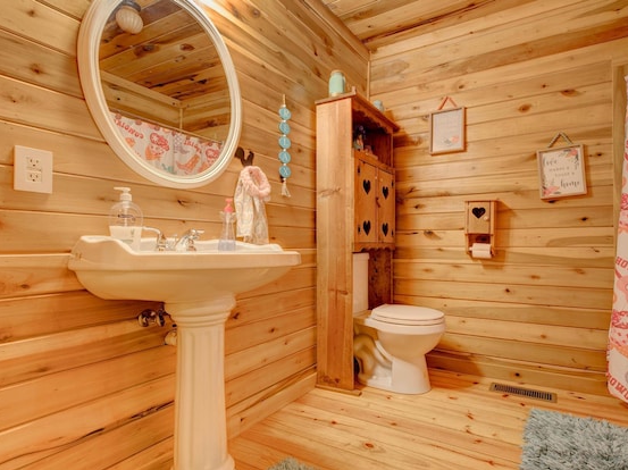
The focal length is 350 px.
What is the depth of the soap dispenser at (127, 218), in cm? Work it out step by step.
Endpoints: (128, 187), (124, 242)
Actual span ≈ 17.6 cm
Span in pixels = √((128 − 124)² + (242 − 187)²) = 55 px
Depth = focal length × actual span / span in pixels = 350 × 17.6 / 55 = 112.0 cm
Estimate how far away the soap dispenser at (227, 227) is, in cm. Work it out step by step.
Endpoints: (227, 198), (226, 251)
Actual span ≈ 20.6 cm
Span in pixels = √((227 − 226)² + (251 − 198)²) = 53 px
Depth = focal length × actual span / span in pixels = 350 × 20.6 / 53 = 136.0 cm
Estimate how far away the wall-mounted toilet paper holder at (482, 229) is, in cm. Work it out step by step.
Endpoints: (480, 200), (480, 259)
Actual span ≈ 37.0 cm
Span in pixels = 259 − 200 = 59 px
Depth = focal length × actual span / span in pixels = 350 × 37.0 / 59 = 219.5 cm
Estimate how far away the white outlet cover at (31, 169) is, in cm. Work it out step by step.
Endpoints: (33, 147), (33, 192)
Actual span ≈ 12.2 cm
Span in pixels = 192 − 147 = 45 px
Depth = focal length × actual span / span in pixels = 350 × 12.2 / 45 = 94.9 cm
